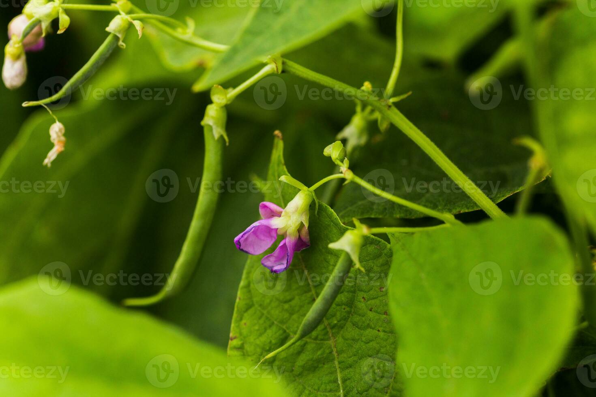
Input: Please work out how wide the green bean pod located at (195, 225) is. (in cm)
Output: 0.5cm.
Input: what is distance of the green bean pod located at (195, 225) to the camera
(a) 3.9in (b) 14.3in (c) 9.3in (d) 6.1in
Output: c
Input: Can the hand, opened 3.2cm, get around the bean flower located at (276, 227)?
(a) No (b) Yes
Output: b
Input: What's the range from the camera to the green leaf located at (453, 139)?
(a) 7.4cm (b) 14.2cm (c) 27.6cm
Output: c
